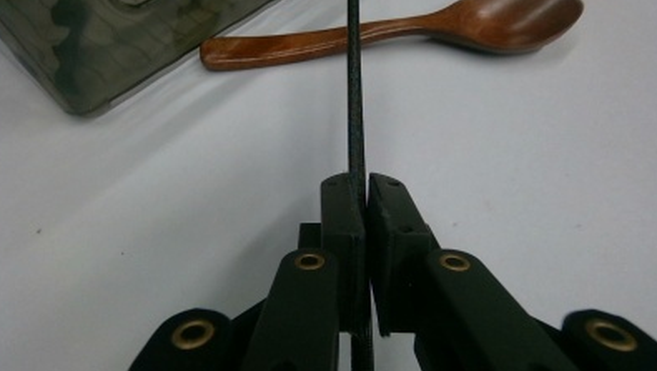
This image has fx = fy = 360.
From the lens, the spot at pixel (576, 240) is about 141 millimeters away.
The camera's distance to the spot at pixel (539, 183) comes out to 151 millimeters.
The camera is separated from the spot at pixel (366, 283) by 85 millimeters.
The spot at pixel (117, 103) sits 156 millimeters from the camera.
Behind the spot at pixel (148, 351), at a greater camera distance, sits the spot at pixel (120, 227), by 81 millimeters.
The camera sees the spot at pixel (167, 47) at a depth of 152 millimeters.
